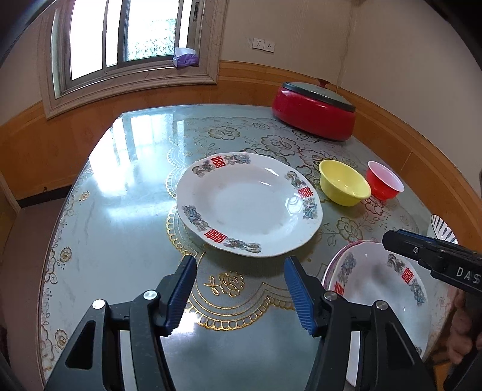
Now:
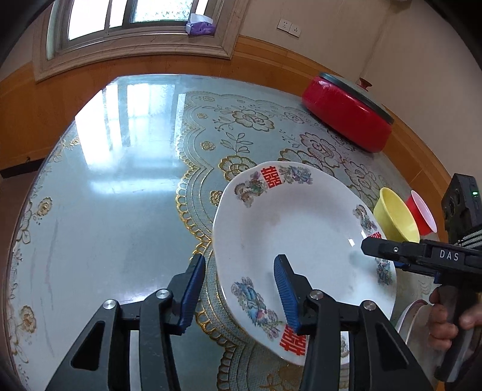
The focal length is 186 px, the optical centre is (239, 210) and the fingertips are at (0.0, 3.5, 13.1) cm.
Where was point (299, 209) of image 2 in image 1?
[240, 179]
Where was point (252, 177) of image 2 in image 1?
[204, 163]
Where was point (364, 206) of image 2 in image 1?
[296, 172]
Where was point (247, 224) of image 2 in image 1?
[200, 186]
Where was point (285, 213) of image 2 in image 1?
[229, 182]
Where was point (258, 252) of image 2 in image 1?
[209, 204]
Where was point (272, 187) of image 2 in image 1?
[218, 167]
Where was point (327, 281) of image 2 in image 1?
[261, 221]
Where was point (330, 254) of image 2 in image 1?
[264, 204]
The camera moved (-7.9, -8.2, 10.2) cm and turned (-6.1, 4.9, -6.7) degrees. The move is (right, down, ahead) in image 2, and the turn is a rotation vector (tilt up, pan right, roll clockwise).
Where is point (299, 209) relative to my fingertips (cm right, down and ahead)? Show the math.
Match in image 1: (240, 179)
Lens distortion: small
With the camera's turn undone = (240, 179) rotated by (6.1, -4.9, 6.7) degrees = (229, 158)
Disparity in x = 229 - 299 = -70 px
Pixels from centre = 229 - 239 = -10 px
Depth = (focal length * move right - pixels from centre * move ahead) / disparity = (186 * (-7.9) - (-10) * 10.2) / (-70) = (-1469.4 - (-102)) / (-70) = -1367.4 / (-70) = 19.5 cm
Right of the camera ≈ 6.5 cm
Down from the camera ≈ -0.2 cm
Offset = (right, down, depth) - fingertips = (6.5, -0.2, 19.5) - (0.0, 3.5, 13.1) = (6.5, -3.7, 6.4) cm
Would the fingertips close on that exact spot? no
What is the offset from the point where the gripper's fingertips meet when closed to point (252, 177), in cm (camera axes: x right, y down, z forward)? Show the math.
Match in image 1: (204, 163)
Lens distortion: small
With the camera's turn undone = (204, 163) rotated by (6.1, -4.9, 6.7) degrees = (193, 135)
Disparity in x = 193 - 252 = -59 px
Pixels from centre = 193 - 239 = -46 px
Depth = (focal length * move right - pixels from centre * move ahead) / disparity = (186 * (-7.9) - (-46) * 10.2) / (-59) = (-1469.4 - (-469.2)) / (-59) = -1000.2 / (-59) = 17.0 cm
Right of the camera = (x - centre x) * depth / focal length = (252 - 239) * 17.0 / 186 = 1.2 cm
Down from the camera = (y - centre y) * depth / focal length = (177 - 210) * 17.0 / 186 = -3.0 cm
Offset = (right, down, depth) - fingertips = (1.2, -3.0, 17.0) - (0.0, 3.5, 13.1) = (1.2, -6.5, 3.9) cm
Would the fingertips close on that exact spot? no
